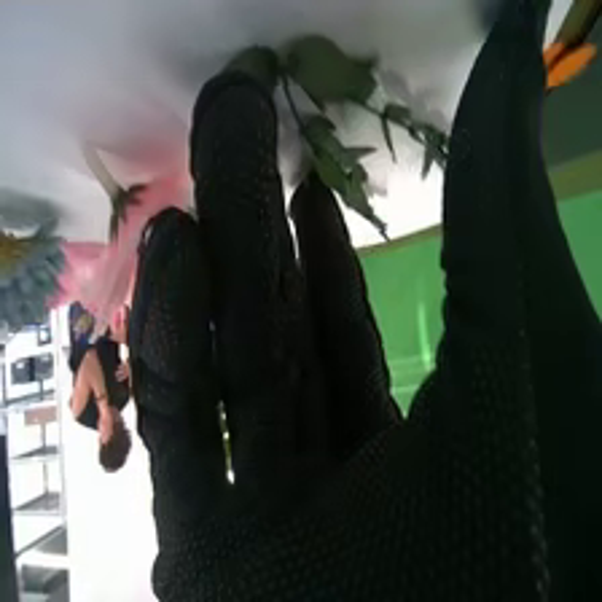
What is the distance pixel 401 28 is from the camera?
79mm

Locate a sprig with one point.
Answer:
(326, 71)
